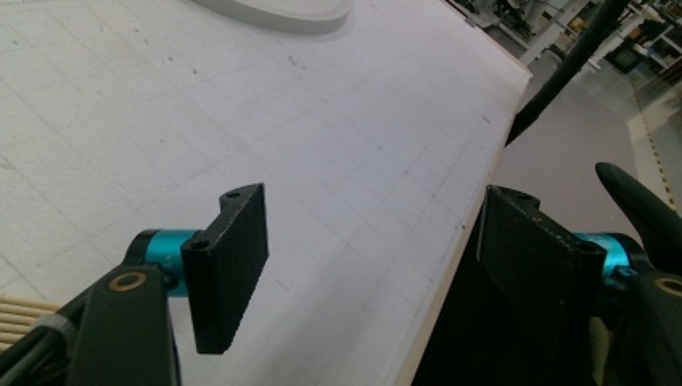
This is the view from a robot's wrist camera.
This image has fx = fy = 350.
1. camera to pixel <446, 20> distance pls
0.471 m
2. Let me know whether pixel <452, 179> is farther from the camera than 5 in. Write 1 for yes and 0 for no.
1
